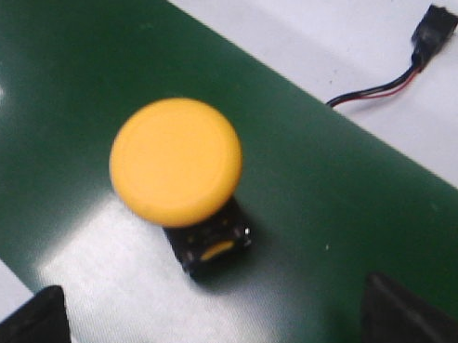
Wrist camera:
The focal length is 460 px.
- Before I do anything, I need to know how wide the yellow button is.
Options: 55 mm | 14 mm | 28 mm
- 28 mm
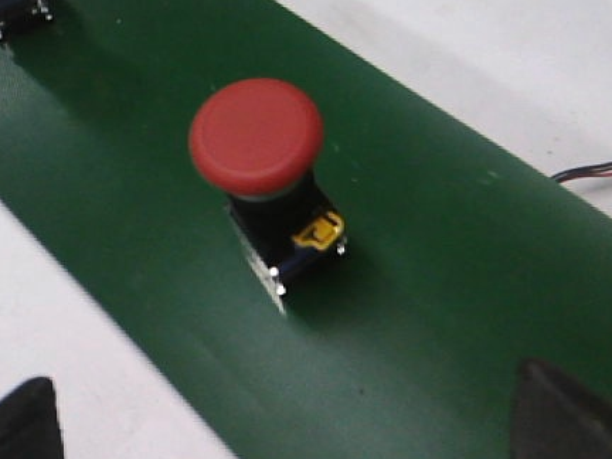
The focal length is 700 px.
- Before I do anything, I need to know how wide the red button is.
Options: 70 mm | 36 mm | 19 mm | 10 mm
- 36 mm
